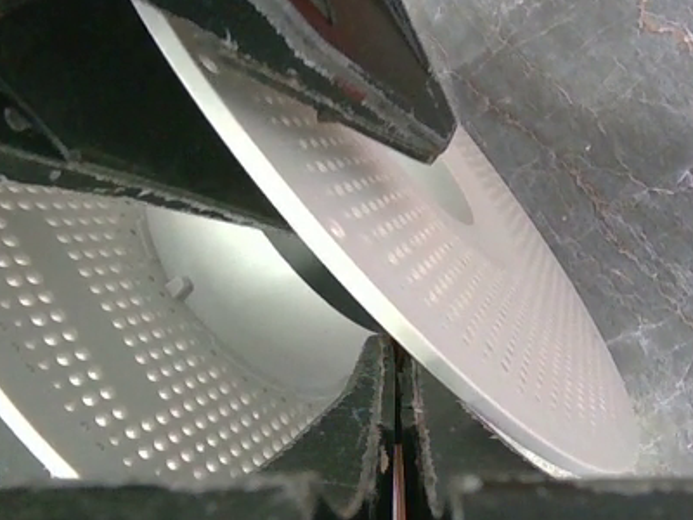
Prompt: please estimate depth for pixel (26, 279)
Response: Approximately 14.0 cm

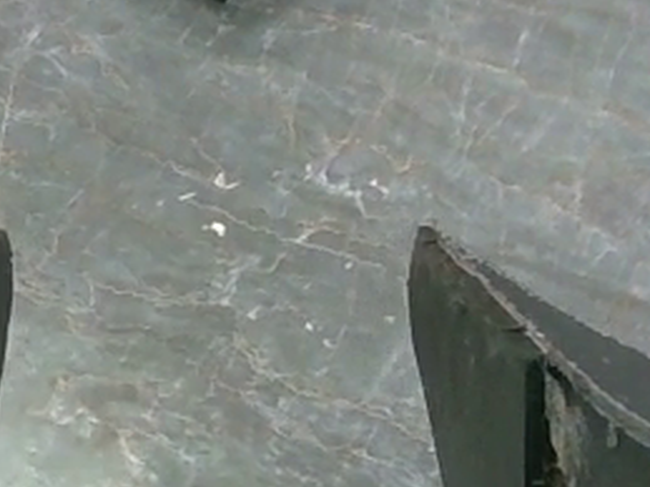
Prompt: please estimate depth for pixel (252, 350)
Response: Approximately 43.0 cm

